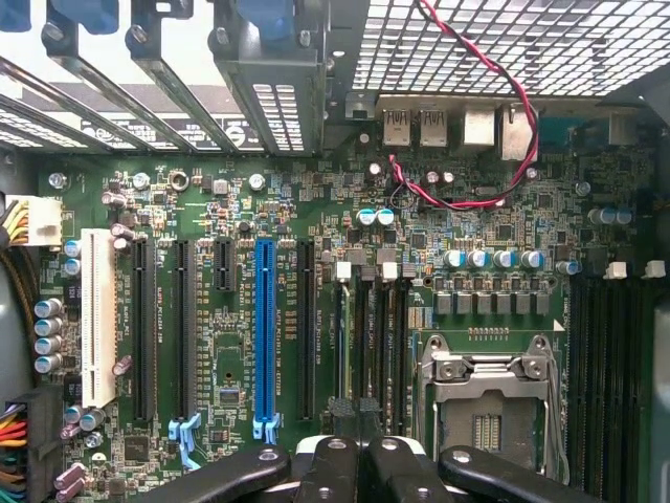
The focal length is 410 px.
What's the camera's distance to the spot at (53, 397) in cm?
approx. 20.3 centimetres

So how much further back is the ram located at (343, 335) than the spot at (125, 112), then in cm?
approx. 5.9 centimetres

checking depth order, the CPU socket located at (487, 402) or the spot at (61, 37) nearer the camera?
the spot at (61, 37)

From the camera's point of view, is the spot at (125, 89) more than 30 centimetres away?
no

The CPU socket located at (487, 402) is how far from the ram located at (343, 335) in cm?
approx. 8.5 centimetres

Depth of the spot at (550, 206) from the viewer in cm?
approx. 22.0 centimetres

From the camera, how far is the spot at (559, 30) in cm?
approx. 12.5 centimetres

